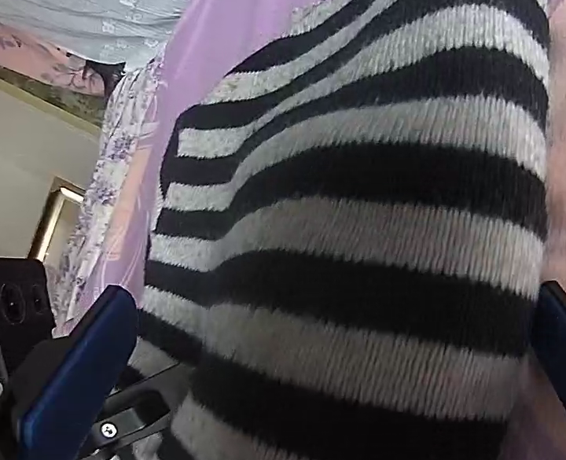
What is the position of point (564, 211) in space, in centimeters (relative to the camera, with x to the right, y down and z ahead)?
(6.9, -0.2, 10.6)

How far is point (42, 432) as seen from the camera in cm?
7.4

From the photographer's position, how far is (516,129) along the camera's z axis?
0.10m

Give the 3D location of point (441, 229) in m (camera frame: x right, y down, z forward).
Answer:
(0.033, 0.000, 0.099)

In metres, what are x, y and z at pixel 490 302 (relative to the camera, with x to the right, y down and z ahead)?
(0.042, 0.016, 0.093)

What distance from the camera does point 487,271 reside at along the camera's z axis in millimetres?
94

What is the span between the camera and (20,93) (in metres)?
1.57

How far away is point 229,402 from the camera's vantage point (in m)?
0.12

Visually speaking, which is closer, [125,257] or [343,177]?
[343,177]

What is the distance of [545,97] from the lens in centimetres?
10.7

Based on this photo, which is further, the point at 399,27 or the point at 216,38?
the point at 216,38

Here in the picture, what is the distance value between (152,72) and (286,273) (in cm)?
81.2

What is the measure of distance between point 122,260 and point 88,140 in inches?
54.35

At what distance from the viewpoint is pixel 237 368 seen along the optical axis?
0.387ft

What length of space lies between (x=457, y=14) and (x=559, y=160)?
0.155 ft

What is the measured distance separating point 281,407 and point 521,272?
61 mm

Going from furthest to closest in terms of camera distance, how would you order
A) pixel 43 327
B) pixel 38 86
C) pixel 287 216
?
pixel 38 86 > pixel 43 327 > pixel 287 216

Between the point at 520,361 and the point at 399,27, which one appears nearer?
the point at 520,361

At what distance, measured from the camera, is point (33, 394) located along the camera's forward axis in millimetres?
78

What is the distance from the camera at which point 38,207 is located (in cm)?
162.4

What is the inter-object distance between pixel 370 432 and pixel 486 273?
0.04 meters

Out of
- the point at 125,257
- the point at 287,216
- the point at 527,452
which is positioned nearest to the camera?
the point at 527,452

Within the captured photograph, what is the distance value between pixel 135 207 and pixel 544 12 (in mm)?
475
